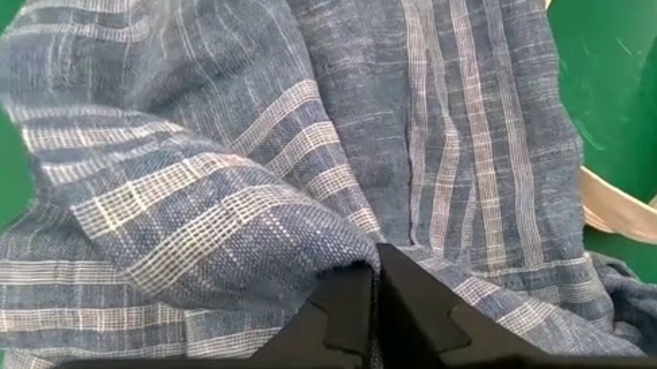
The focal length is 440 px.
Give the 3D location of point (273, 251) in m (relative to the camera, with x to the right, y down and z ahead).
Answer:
(-0.012, 0.014, 0.093)

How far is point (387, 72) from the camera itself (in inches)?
7.25

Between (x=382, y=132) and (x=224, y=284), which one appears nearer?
(x=224, y=284)

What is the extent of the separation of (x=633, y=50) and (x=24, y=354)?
0.33 m

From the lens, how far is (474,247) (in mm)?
194

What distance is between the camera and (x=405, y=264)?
0.286ft

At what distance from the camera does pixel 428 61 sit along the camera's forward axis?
19.3 cm

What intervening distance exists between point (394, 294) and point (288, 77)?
9.6cm

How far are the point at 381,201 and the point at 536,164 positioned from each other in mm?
75

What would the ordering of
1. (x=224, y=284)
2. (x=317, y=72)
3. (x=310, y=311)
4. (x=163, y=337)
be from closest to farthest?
(x=310, y=311) < (x=224, y=284) < (x=163, y=337) < (x=317, y=72)

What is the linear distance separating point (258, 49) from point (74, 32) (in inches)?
2.42

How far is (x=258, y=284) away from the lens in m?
0.10

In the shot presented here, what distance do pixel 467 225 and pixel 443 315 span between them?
0.445 ft

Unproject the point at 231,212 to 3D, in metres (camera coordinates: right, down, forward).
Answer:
(-0.022, 0.006, 0.098)

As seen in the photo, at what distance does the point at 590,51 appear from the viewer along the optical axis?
24.7 cm

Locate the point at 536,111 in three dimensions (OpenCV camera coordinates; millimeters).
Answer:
(92, -33, 193)

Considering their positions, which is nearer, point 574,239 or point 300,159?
point 300,159

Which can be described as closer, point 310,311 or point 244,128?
point 310,311

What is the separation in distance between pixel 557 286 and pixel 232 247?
152 millimetres

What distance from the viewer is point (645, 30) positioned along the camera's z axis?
25.6 centimetres

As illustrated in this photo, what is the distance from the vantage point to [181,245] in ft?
0.32

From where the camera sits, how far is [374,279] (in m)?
0.08

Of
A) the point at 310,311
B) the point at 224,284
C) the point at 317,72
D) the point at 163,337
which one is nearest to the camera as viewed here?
the point at 310,311
